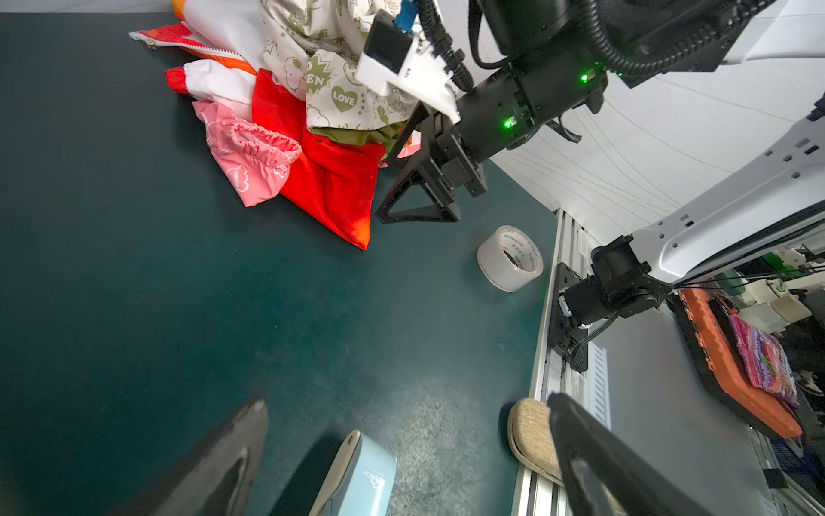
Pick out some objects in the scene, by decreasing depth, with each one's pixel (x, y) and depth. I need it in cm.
1. orange black case: [707, 331], 64.5 cm
2. white tape roll: [519, 272], 43.2 cm
3. red fabric bag: [334, 183], 34.0 cm
4. pink drawstring pouch: [257, 161], 29.4 cm

